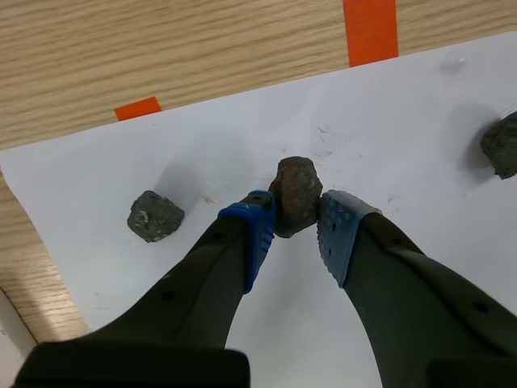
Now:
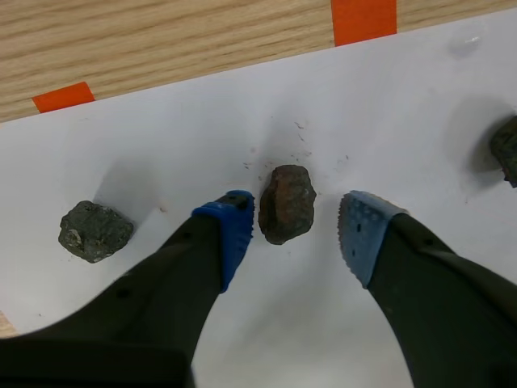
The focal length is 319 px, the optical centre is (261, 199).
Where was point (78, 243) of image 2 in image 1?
[145, 222]
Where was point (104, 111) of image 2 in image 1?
[168, 119]
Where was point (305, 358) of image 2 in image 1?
[326, 340]
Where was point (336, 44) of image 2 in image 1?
[350, 65]
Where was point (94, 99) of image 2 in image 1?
[160, 109]
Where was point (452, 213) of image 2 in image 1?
[452, 205]
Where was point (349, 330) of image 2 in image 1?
hidden
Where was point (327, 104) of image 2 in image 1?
[344, 113]
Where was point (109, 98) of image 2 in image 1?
[172, 108]
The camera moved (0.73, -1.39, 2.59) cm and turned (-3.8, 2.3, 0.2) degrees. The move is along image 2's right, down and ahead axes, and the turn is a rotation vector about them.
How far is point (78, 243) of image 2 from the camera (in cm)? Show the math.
Match in image 1: (145, 222)
Lens distortion: small
Without the rotation = (145, 222) rotated by (3.8, -2.3, -0.2) degrees = (131, 201)
Parallax in x = 131 - 78 = 53 px
Pixels from centre = 131 - 261 = -130 px
Depth = (focal length * move right - pixels from centre * move ahead) / parallax = (319 * 0.73 - (-130) * 2.59) / 53 = (232.87 - (-336.7)) / 53 = 569.57 / 53 = 10.7 cm
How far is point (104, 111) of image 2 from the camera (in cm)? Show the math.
Match in image 1: (168, 119)
Lens distortion: small
Without the rotation = (168, 119) rotated by (3.8, -2.3, -0.2) degrees = (152, 95)
Parallax in x = 152 - 104 = 48 px
Pixels from centre = 152 - 261 = -109 px
Depth = (focal length * move right - pixels from centre * move ahead) / parallax = (319 * 0.73 - (-109) * 2.59) / 48 = (232.87 - (-282.31)) / 48 = 515.18 / 48 = 10.7 cm
